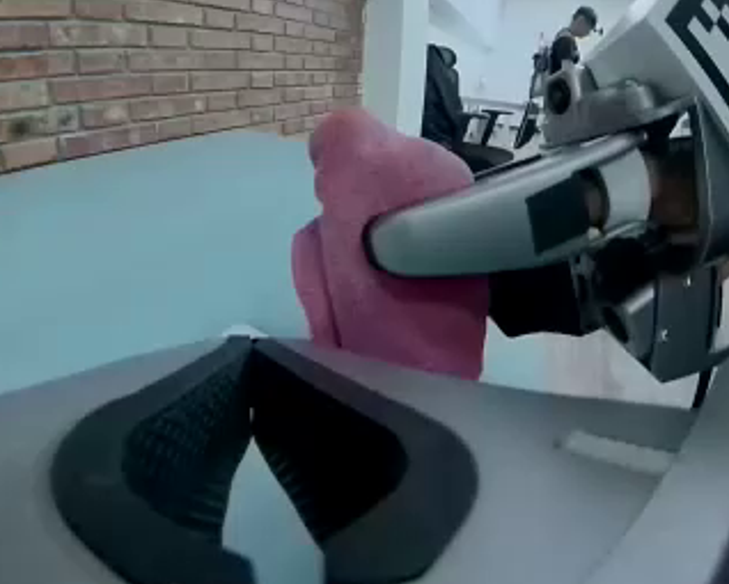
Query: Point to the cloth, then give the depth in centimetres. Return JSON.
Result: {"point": [395, 321], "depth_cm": 14}
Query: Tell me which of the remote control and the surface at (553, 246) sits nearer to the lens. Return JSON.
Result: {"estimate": null}
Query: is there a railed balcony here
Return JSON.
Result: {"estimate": false}
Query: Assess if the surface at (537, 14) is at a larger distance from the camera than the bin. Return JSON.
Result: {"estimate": null}
